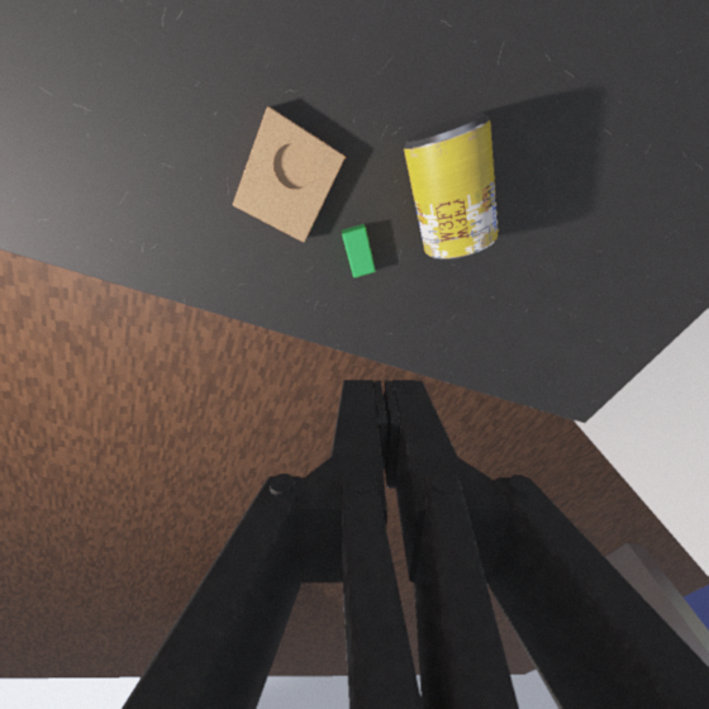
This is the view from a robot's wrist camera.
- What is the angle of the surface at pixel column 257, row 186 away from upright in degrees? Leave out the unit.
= 90
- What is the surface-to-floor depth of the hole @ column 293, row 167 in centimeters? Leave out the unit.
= 0.5
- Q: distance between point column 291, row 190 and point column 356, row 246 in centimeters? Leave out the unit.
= 8.5
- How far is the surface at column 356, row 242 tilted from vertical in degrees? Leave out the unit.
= 90
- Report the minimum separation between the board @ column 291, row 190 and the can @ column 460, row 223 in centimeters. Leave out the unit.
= 5.5
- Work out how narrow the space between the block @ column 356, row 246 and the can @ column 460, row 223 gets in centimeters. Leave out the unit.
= 5.6
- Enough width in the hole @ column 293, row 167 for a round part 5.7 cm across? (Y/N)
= N
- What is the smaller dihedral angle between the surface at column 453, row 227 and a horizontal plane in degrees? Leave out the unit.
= 23
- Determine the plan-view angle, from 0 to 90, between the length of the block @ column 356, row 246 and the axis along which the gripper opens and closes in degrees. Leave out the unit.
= 75
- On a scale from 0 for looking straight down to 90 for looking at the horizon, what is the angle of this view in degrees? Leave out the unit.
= 35
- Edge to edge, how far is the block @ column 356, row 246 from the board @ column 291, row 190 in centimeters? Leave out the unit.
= 3.2
